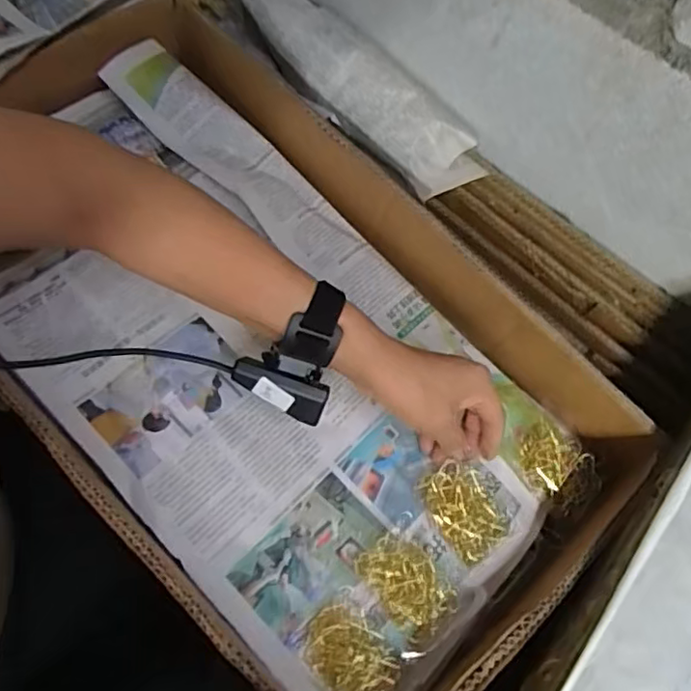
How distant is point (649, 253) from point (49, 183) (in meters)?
0.497

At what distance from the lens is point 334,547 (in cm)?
45.2

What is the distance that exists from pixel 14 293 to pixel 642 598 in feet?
1.617

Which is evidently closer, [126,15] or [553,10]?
[553,10]

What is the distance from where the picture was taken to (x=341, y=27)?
574 mm

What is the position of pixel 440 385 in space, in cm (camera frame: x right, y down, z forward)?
(6.5, 2.7, 41.4)

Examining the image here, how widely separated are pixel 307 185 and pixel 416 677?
40.3 centimetres

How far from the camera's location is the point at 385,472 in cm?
47.9

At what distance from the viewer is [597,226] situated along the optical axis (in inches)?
22.65

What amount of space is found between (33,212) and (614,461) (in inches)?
17.83

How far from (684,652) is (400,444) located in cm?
22.4

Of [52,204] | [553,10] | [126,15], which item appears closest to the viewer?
[52,204]

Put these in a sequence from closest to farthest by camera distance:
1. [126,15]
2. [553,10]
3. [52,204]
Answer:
1. [52,204]
2. [553,10]
3. [126,15]

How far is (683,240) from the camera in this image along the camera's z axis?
0.524m

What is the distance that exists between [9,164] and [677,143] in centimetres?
46.7

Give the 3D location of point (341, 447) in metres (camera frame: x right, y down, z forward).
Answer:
(-0.003, 0.079, 0.482)

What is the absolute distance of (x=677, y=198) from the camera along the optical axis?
50.0cm

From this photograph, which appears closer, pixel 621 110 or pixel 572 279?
pixel 621 110

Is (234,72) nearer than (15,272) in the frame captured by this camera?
No

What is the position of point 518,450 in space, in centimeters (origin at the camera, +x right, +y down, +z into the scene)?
(14.0, 8.4, 49.5)

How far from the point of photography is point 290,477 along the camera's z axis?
46.7 centimetres

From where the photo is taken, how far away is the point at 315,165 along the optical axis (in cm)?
53.7

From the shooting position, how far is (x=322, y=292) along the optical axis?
405 millimetres
